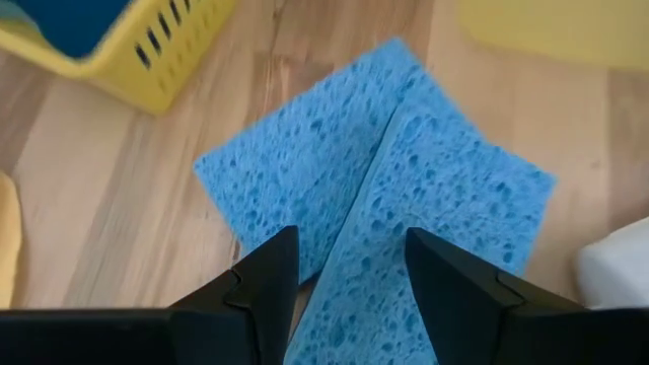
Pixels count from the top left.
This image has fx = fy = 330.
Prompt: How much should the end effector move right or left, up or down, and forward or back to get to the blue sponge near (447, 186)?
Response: 33 mm to the right / 15 mm up / 14 mm forward

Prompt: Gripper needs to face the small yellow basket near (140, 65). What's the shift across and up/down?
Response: 82 mm to the left / 56 mm up

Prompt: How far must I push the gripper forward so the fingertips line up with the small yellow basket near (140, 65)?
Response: Approx. 37 mm

